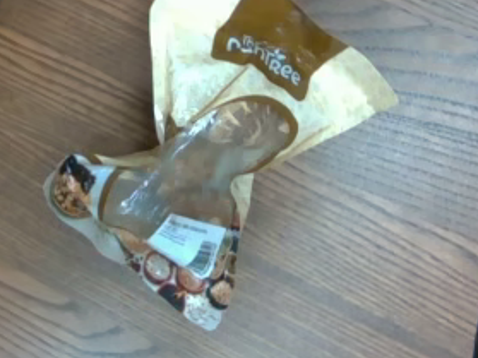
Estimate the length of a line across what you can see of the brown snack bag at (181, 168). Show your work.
Real size ≈ 19.2 cm
Edge pixels: (112, 259), (302, 12)
Size in pixels = √((302 - 112)² + (259 - 12)²) = 312 px
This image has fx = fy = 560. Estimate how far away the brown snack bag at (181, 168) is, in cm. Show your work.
Depth = focal length · real size / size in pixels = 560 · 19.2 / 312 = 34.5 cm
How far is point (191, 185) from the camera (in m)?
0.334
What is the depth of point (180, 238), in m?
0.333
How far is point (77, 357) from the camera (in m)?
0.412
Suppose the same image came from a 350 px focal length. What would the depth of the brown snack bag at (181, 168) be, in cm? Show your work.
Depth = focal length · real size / size in pixels = 350 · 19.2 / 312 = 21.5 cm
